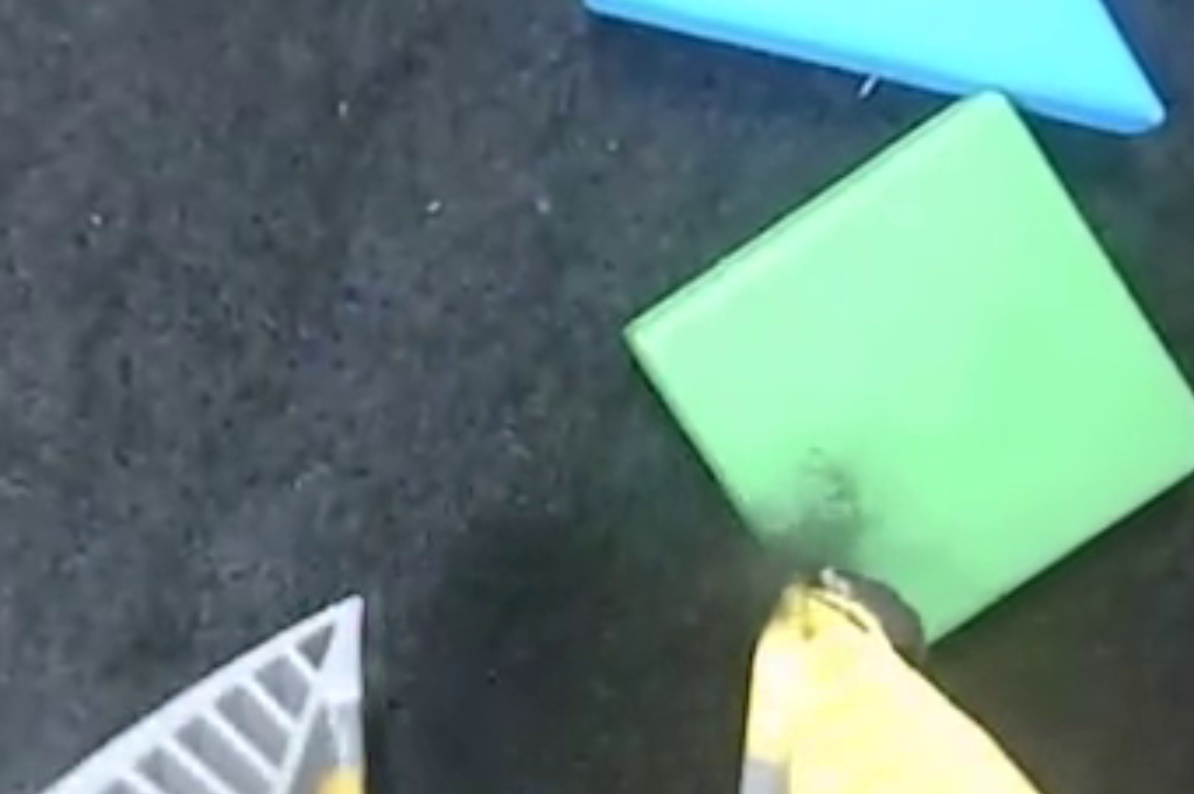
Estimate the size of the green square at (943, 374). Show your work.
Real span ≈ 3.5 cm
Edges: (741, 509), (1108, 264)
Span in the image = √((1108 − 741)² + (509 − 264)²) = 441 px
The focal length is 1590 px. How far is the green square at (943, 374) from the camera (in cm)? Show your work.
Distance = focal length × real span ÷ span in the image = 1590 × 3.5 ÷ 441 = 12.6 cm
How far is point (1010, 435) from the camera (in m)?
0.13
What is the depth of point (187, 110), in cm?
13.2
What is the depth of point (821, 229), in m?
0.13
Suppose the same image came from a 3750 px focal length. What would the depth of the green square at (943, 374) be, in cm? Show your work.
Distance = focal length × real span ÷ span in the image = 3750 × 3.5 ÷ 441 = 29.8 cm
